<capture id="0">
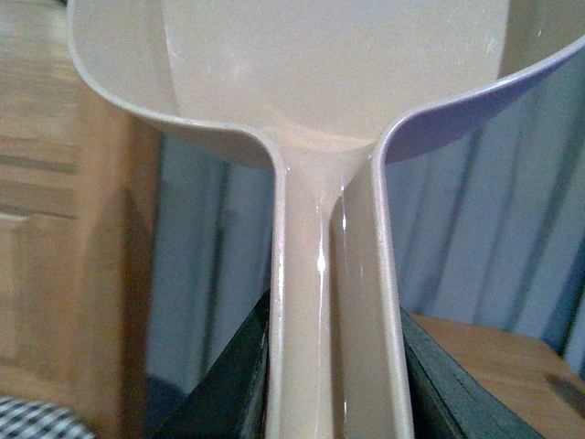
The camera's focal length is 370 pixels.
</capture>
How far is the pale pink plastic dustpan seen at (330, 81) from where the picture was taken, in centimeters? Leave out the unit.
18.5
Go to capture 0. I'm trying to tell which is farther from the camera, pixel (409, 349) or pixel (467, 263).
pixel (467, 263)
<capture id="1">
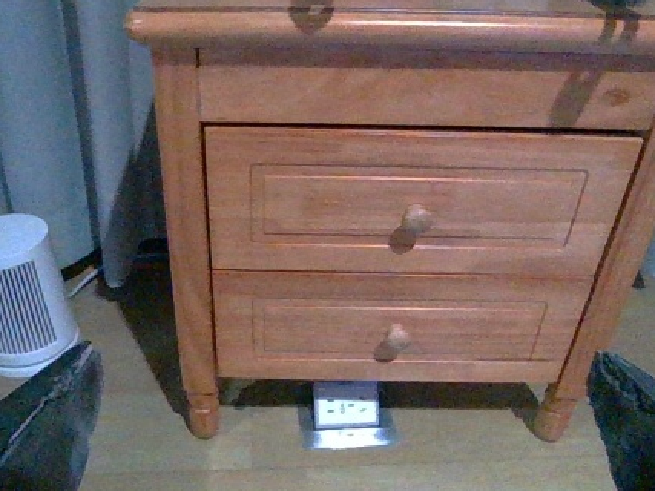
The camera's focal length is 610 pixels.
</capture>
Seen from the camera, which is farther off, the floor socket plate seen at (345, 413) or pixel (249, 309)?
floor socket plate seen at (345, 413)
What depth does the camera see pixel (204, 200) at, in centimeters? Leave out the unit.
53.5
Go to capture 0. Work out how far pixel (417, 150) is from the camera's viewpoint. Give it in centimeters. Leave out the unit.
12.0
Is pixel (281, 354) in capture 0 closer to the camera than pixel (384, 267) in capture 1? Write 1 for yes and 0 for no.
1
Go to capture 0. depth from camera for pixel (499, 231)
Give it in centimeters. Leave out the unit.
72.6
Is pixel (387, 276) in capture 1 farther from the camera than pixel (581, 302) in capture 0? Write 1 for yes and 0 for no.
0
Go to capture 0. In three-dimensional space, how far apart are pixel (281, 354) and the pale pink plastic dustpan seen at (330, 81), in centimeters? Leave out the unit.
15.1
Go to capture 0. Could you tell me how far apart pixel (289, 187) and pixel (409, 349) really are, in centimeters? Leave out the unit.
4.6
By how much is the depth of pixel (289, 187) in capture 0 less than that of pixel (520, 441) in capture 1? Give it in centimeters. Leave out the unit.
66.7
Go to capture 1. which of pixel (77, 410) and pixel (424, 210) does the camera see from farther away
pixel (424, 210)
